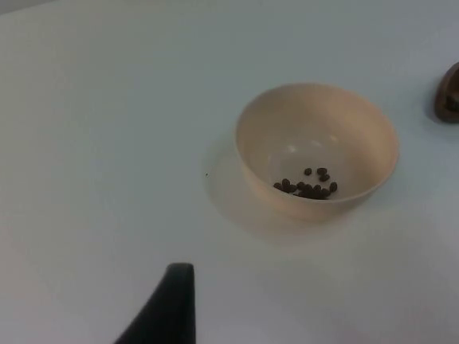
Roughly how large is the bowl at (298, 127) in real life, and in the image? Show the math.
True size ~ 14.6 cm
Edges: (244, 172), (390, 123)
Apparent size = sqrt((390 - 244)**2 + (172 - 123)**2) = 154 px
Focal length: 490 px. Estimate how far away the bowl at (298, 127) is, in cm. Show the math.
Depth = focal length * true size / apparent size = 490 * 14.6 / 154 = 46.5 cm
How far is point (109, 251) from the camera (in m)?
0.446
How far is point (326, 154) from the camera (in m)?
0.512
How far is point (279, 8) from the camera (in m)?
0.696
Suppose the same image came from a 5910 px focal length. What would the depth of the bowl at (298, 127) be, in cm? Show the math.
Depth = focal length * true size / apparent size = 5910 * 14.6 / 154 = 560.3 cm
